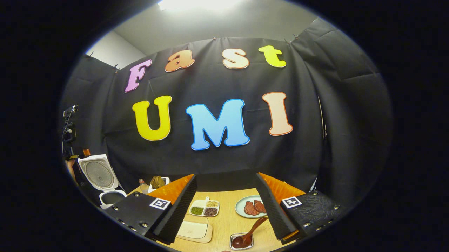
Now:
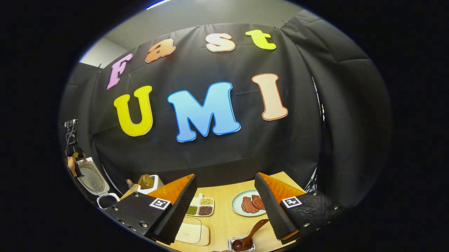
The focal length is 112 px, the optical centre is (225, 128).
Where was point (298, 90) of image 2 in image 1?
[304, 107]
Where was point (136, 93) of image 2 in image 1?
[156, 101]
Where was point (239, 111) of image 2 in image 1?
[249, 126]
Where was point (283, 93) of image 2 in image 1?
[289, 111]
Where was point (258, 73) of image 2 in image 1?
[268, 91]
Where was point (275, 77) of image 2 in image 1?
[283, 95]
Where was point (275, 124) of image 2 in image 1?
[280, 139]
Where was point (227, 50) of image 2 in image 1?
[242, 68]
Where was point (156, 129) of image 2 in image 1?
[172, 136]
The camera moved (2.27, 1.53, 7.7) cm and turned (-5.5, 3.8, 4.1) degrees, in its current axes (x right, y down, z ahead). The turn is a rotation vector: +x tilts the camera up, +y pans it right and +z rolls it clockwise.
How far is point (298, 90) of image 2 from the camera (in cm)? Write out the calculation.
Match in image 1: (304, 107)
Lens distortion: too large to triangulate
Depth ≈ 55.4 cm
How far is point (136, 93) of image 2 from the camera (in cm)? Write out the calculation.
Match in image 1: (156, 101)
Lens distortion: too large to triangulate
Depth ≈ 48.5 cm
